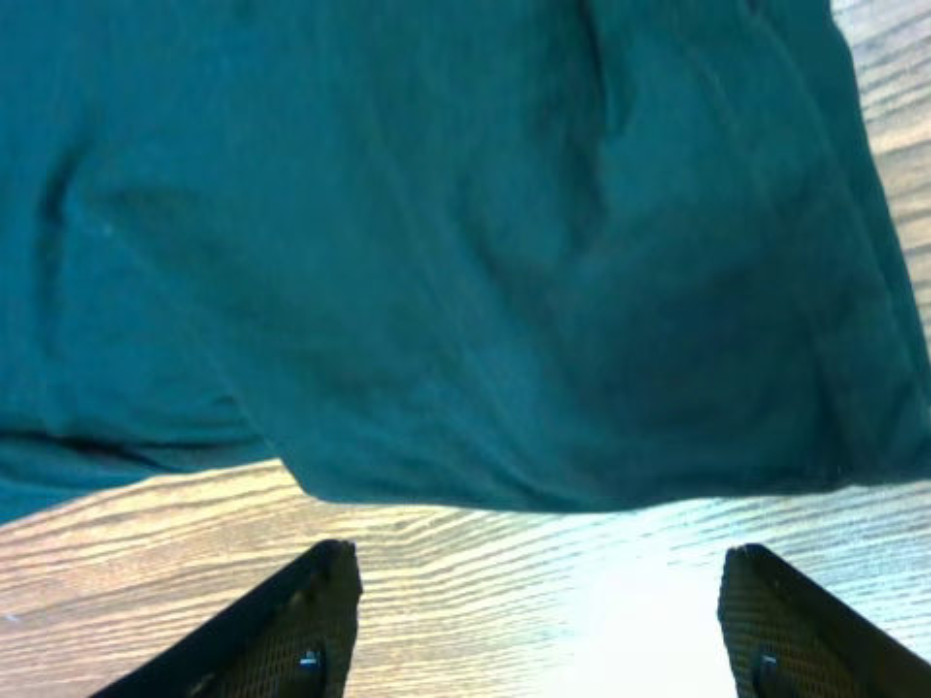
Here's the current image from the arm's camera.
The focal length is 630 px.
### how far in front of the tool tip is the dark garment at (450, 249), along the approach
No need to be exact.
0.12 meters.

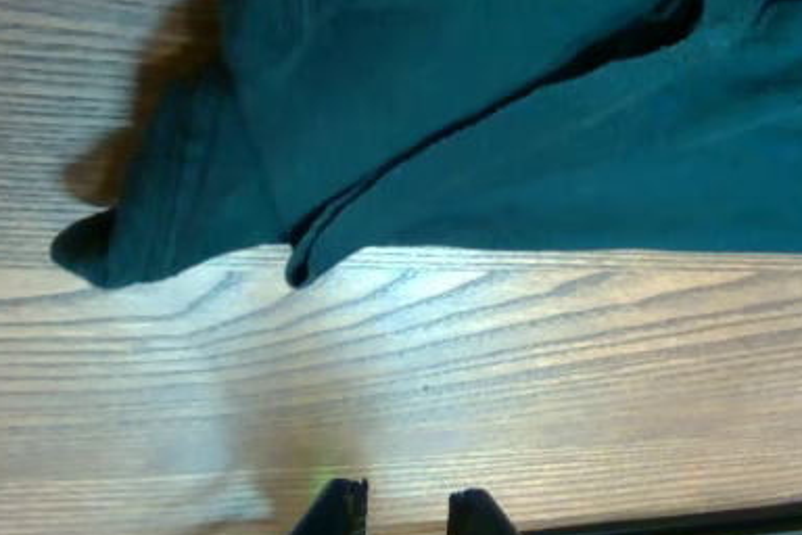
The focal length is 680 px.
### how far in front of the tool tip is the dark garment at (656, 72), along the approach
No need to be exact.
0.14 meters.

